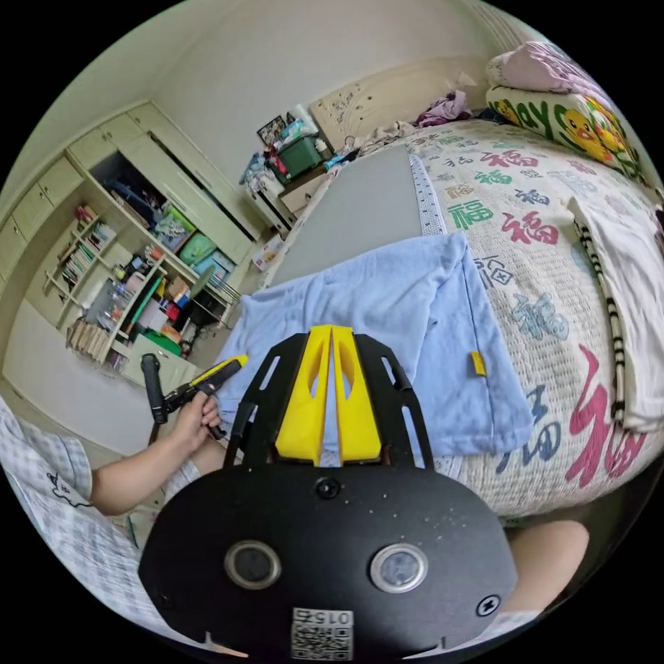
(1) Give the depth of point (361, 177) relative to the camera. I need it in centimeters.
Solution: 96.4 centimeters
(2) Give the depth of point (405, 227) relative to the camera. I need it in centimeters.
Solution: 49.3 centimeters
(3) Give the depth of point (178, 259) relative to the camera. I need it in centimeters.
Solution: 201.5 centimeters
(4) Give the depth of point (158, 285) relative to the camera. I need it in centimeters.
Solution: 203.4 centimeters
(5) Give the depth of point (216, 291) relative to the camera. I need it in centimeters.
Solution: 245.7 centimeters
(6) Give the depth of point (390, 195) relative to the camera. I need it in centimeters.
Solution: 64.9 centimeters
